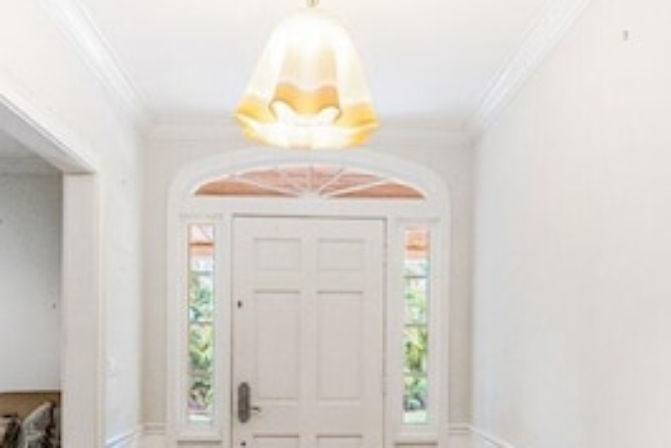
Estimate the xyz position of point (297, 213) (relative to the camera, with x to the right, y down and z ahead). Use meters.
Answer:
(-0.25, -0.05, 5.10)

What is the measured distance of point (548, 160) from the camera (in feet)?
11.6

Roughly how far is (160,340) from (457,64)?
253 cm

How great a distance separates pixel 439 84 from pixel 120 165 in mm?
1834

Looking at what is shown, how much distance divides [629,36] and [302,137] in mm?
1149

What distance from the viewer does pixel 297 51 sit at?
2510 mm

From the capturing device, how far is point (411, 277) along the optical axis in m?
5.17

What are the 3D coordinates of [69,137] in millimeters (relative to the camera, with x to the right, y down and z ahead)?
(-1140, -353, 3383)

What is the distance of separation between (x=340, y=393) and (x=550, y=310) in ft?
6.61

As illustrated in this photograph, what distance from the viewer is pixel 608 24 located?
2855 mm

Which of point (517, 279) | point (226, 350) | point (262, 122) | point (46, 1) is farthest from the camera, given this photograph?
point (226, 350)

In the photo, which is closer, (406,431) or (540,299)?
(540,299)

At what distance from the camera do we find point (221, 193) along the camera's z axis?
17.0ft

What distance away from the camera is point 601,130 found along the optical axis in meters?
2.89

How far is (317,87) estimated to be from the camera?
8.12 ft

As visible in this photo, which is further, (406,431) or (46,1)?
(406,431)

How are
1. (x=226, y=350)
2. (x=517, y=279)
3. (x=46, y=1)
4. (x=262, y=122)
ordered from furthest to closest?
(x=226, y=350)
(x=517, y=279)
(x=46, y=1)
(x=262, y=122)

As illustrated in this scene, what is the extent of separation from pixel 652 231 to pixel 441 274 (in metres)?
2.76

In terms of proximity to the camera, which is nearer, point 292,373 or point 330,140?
point 330,140

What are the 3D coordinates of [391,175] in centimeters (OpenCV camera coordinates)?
(37, -30, 520)

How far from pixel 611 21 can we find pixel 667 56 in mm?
513

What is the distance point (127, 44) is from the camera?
3.83 meters

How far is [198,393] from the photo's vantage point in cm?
501
